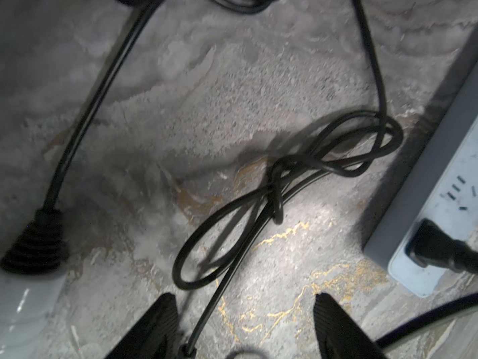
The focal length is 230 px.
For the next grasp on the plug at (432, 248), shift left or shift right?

Pretty sure it's right.

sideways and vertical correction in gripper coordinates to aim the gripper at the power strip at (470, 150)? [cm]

Go 15.0cm to the right and 3.5cm up.

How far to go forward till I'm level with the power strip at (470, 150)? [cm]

8.1cm more.

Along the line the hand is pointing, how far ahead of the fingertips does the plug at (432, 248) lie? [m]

0.043m along the approach axis.

